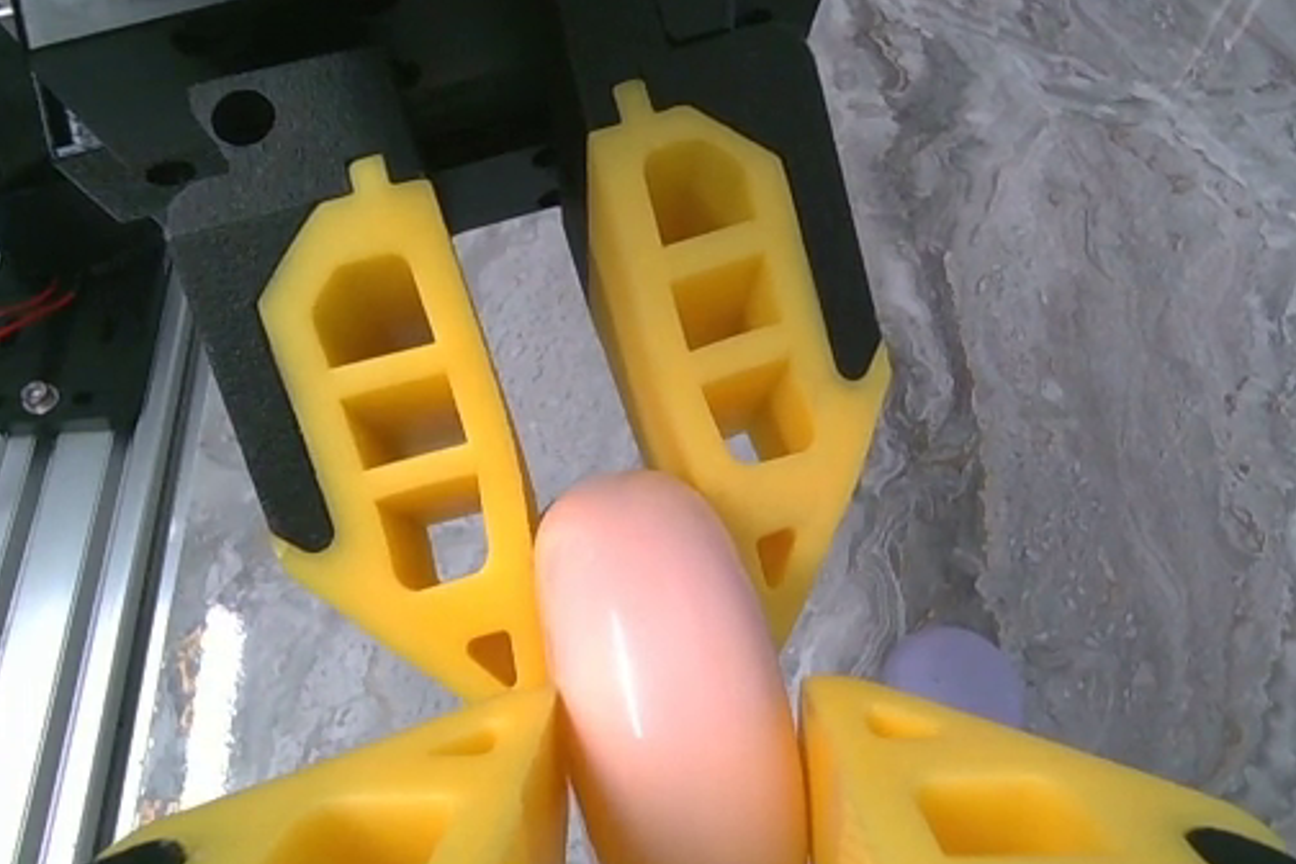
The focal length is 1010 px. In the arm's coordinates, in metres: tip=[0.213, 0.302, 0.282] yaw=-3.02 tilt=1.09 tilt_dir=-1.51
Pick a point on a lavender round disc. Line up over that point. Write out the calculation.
Lavender round disc: at (952, 667)
Spot straight below the gripper: (683, 728)
Gap right in the image ≈ 0.121 m
Gap up in the image ≈ 0.093 m
Image right, in the arm's axes = (cos(yaw), sin(yaw)) = (cos(-3.02), sin(-3.02)) = (-0.993, -0.121)
Image up, in the arm's axes = (-sin(yaw), cos(yaw)) = (0.121, -0.993)
Move = gap right × image right + gap up × image up = 0.121 × (-0.993, -0.121) + 0.093 × (0.121, -0.993) = (-0.109, -0.107) m
Goal = tip + move = (0.213, 0.302) + (-0.109, -0.107) = (0.104, 0.195) m
Distance to move = √((-0.109)² + (-0.107)²) = 0.153 m
Lined up already (within 0.02 m)? 0.153 ≥ 0.02, so no
